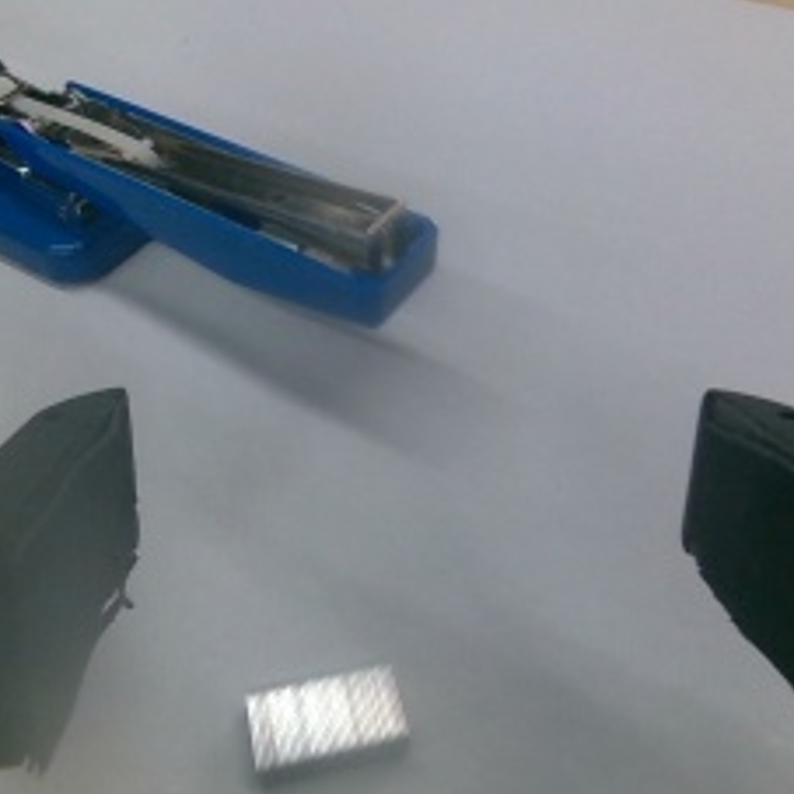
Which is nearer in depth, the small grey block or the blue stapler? The small grey block.
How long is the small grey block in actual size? Roughly 23 millimetres.
